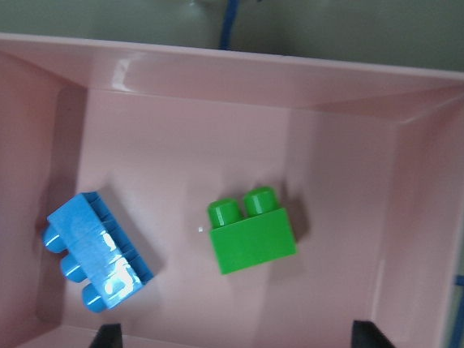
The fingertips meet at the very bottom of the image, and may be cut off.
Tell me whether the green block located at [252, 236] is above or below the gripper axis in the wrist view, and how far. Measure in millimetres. Offset is 12mm up.
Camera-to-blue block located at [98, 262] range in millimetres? Somewhere near 314mm.
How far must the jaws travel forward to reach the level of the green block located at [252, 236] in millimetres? 144mm.
